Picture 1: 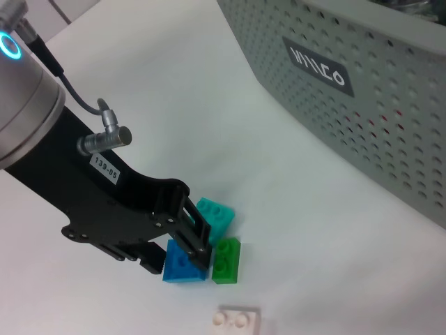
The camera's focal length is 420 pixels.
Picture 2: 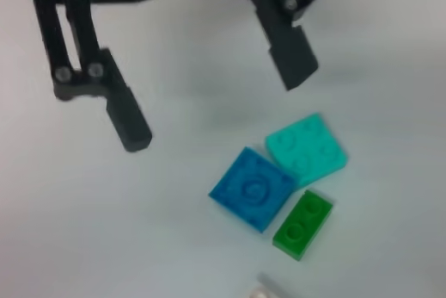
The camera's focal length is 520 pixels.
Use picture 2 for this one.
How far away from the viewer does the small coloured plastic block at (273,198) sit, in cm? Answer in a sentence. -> The small coloured plastic block at (273,198) has a depth from the camera of 25.1 cm.
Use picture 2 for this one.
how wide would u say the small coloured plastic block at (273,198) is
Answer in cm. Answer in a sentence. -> Width-wise, the small coloured plastic block at (273,198) comes in at 3.2 cm.
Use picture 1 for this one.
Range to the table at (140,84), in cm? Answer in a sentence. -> The camera sees the table at (140,84) at a depth of 48.9 cm.
